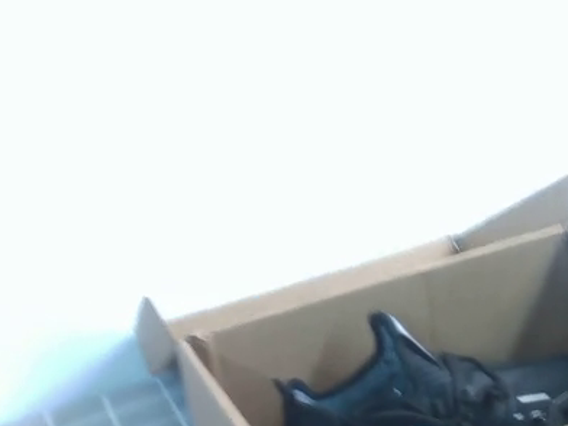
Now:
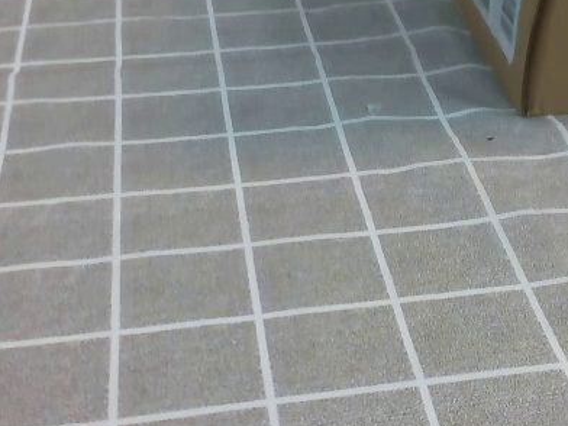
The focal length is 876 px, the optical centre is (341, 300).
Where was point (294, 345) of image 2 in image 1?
out of view
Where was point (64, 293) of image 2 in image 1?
out of view
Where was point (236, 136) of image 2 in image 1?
out of view
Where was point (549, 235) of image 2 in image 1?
out of view
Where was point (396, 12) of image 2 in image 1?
out of view
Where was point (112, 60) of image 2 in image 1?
out of view
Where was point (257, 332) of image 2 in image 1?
out of view
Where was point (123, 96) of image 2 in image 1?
out of view
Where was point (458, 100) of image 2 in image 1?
out of view
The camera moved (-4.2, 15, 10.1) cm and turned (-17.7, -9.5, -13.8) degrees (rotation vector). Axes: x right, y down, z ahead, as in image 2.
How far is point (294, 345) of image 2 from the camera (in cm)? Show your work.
Match in image 1: out of view, so can't triangulate
Estimated depth ≈ 29.2 cm
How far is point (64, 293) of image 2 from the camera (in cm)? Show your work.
Match in image 1: out of view, so can't triangulate
Estimated depth ≈ 31.0 cm
